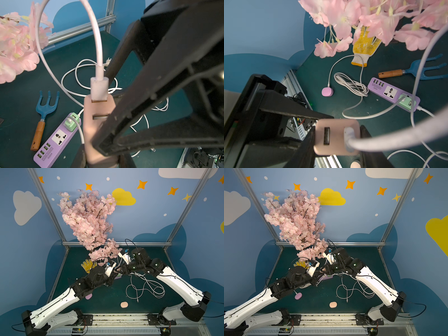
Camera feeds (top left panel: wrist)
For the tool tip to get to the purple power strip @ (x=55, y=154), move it 12.7 cm left, 21.2 cm down and 12.4 cm forward.
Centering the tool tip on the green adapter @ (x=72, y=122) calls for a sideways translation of 8.7 cm left.
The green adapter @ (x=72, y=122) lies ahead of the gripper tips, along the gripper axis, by 17.9 cm.
